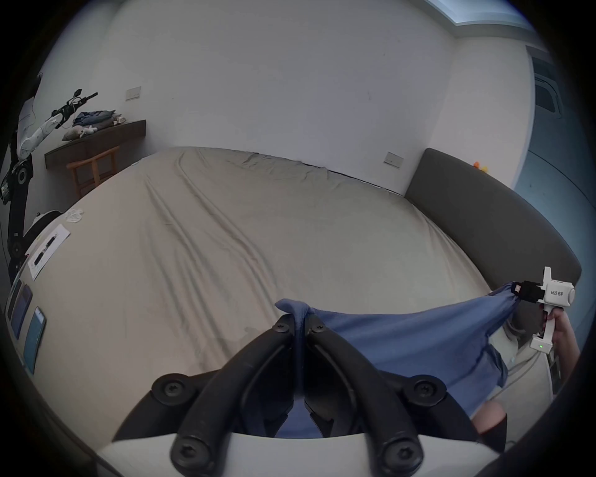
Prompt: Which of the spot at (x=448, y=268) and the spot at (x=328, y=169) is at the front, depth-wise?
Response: the spot at (x=448, y=268)

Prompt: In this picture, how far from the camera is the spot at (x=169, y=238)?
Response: about 0.362 m

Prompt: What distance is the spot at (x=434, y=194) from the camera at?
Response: about 1.033 m

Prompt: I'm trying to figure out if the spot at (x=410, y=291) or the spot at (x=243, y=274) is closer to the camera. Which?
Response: the spot at (x=243, y=274)

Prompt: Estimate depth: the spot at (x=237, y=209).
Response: about 0.530 m

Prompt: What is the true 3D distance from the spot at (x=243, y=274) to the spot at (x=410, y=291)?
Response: about 0.448 m

